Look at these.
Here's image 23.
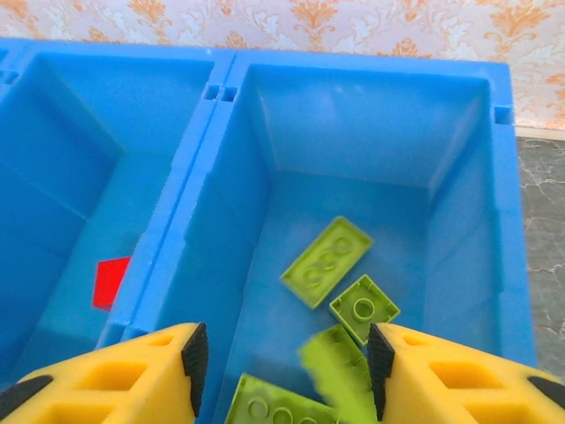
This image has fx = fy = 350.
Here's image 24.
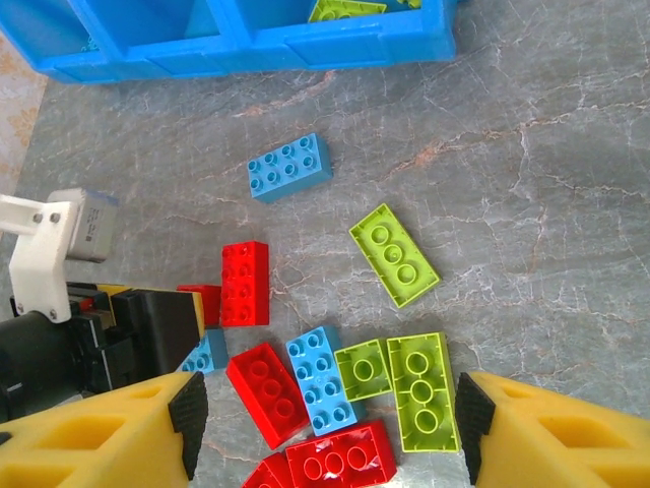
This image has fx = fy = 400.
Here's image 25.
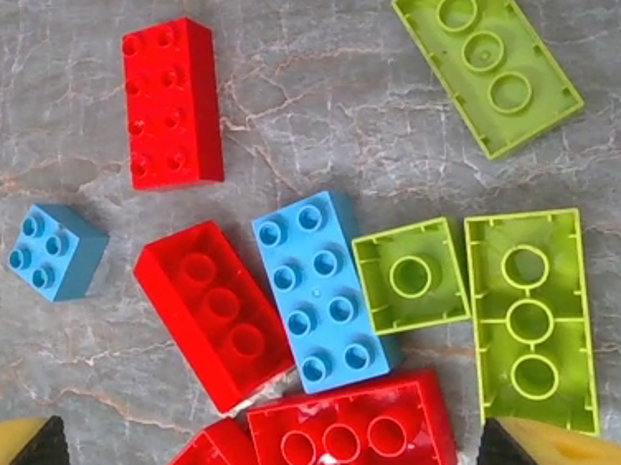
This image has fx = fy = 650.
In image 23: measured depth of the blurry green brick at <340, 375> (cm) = 19.2
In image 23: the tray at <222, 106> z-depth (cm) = 19.1
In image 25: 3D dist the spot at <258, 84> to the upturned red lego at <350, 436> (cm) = 13.5
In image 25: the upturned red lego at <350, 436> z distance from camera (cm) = 22.0
